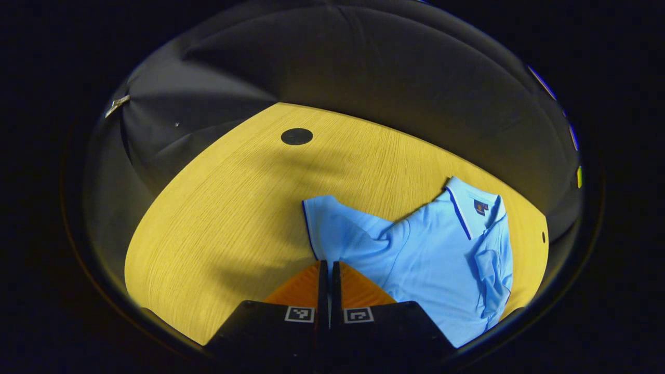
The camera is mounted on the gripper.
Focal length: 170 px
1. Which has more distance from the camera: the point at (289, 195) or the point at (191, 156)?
the point at (191, 156)
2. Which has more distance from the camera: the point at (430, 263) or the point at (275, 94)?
the point at (275, 94)
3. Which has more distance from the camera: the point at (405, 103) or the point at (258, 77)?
the point at (258, 77)
